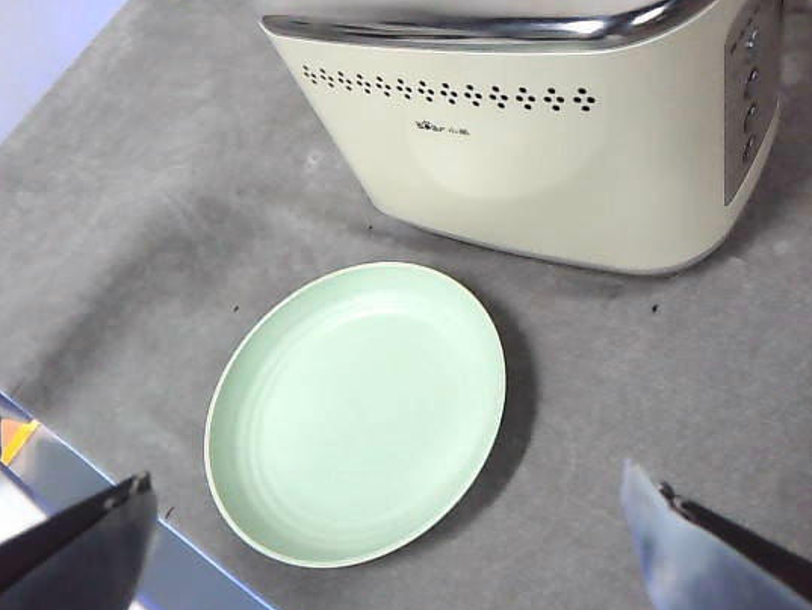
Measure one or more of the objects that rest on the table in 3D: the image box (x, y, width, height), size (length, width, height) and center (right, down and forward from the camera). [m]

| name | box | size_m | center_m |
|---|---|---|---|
| light green plate | [204, 263, 301, 305] | [0.193, 0.184, 0.022] | [-0.032, 0.063, 0.413] |

